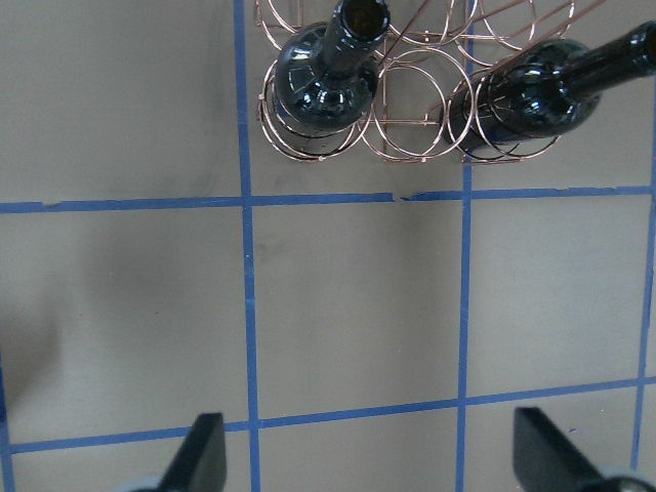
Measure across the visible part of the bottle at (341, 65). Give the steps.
Physical span ≈ 6.5 cm
Opposite edges: (280, 54), (376, 72)
Span in pixels = √((376 - 280)² + (72 - 54)²) = 98 px
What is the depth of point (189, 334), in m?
0.483
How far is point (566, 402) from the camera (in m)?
0.570
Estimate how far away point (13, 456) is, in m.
0.468
